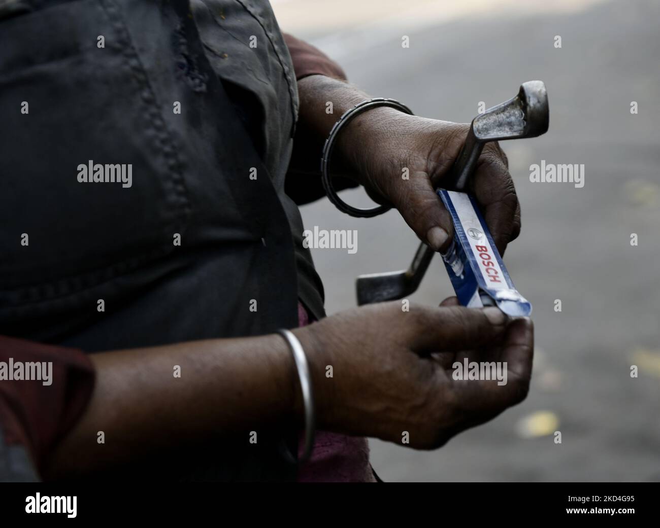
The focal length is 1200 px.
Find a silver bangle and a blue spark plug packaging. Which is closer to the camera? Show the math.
Silver bangle: at (305, 395), depth ≈ 60.4 cm
Blue spark plug packaging: at (479, 260), depth ≈ 66.9 cm
Depths: 60.4 < 66.9
Closer to the camera: silver bangle
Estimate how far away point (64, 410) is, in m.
0.568
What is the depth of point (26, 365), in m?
0.554
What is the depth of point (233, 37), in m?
0.697
